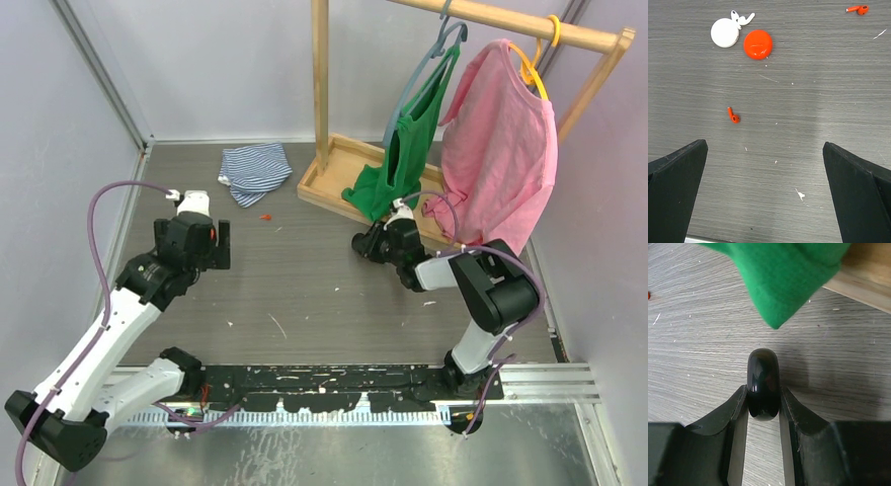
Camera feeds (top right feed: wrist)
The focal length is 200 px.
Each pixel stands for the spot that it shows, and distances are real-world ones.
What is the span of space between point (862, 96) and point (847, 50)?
79 millimetres

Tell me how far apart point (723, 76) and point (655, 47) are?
153 millimetres

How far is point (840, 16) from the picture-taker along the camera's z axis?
32.7 centimetres

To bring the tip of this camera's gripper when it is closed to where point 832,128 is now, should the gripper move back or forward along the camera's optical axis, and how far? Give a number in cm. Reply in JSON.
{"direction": "forward", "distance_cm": 17.7}

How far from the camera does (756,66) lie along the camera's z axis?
1.133 feet

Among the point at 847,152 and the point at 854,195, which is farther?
the point at 847,152

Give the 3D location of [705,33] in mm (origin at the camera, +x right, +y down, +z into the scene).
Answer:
(-117, -161, 360)

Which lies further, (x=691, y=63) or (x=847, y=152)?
(x=691, y=63)

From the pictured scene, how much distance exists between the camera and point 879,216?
76 mm

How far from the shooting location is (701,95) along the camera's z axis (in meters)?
0.359

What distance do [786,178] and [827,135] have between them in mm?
100

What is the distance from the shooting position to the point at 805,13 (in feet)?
1.100

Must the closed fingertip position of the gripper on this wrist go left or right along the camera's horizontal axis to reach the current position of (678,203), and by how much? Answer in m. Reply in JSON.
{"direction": "left", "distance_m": 0.043}

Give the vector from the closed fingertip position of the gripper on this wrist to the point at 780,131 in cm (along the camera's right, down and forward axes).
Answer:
(2.3, 0.0, 18.9)

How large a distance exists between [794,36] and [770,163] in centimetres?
22.1

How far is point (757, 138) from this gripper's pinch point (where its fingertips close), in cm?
19.5

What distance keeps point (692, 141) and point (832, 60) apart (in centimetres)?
28.1

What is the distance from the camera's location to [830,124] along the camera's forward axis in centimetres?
32.7

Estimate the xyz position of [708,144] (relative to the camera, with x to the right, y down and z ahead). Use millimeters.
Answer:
(-110, 41, 355)

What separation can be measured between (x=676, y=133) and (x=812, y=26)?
1.011ft

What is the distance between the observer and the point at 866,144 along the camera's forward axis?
1.045 feet

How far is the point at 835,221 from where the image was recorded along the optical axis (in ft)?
1.059

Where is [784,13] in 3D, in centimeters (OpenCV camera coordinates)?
(2.7, -18.5, 34.0)

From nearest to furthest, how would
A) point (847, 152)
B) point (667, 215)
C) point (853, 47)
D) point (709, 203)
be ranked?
point (667, 215) < point (847, 152) < point (853, 47) < point (709, 203)

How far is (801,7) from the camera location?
0.336m

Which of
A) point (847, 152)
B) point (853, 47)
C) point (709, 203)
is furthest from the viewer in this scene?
point (709, 203)
